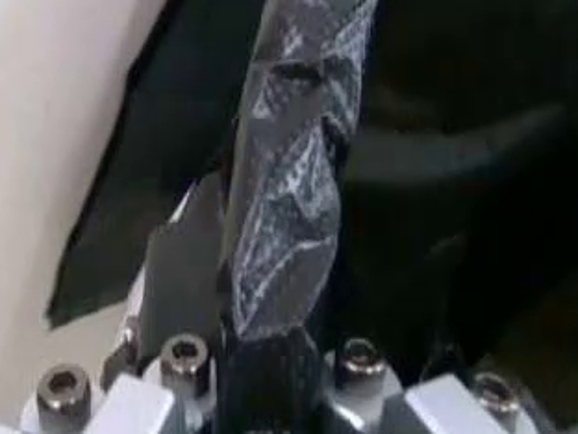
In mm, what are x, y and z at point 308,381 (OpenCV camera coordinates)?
(3, 19, 93)

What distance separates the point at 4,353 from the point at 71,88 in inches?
6.15

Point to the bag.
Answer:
[308,153]

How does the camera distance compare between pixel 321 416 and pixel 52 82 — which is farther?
pixel 52 82

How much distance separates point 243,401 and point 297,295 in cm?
1.5

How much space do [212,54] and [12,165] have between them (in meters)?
0.137

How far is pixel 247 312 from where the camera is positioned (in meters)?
0.092

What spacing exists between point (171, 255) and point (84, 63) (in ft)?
0.757

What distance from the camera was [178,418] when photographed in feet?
0.277

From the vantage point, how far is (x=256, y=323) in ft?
0.300

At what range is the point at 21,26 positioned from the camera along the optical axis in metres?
0.293

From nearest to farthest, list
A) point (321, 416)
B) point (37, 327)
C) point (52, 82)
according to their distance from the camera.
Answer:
point (321, 416) → point (52, 82) → point (37, 327)

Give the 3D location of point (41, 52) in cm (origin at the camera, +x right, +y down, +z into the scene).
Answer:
(-13.1, -6.6, 30.3)

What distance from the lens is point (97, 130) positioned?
0.335 meters

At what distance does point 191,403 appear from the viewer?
0.301 feet

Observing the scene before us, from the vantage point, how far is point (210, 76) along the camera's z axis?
279 mm

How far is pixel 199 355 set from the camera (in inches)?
3.71
